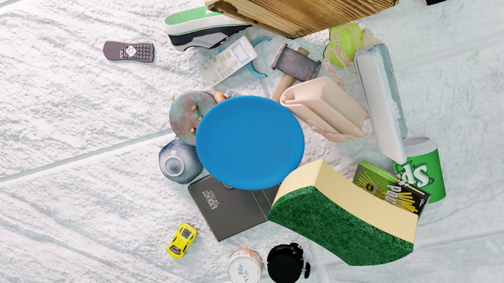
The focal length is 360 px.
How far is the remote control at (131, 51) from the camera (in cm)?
83.2
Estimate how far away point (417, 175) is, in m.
0.704
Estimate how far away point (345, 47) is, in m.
0.716
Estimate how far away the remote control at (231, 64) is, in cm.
78.0
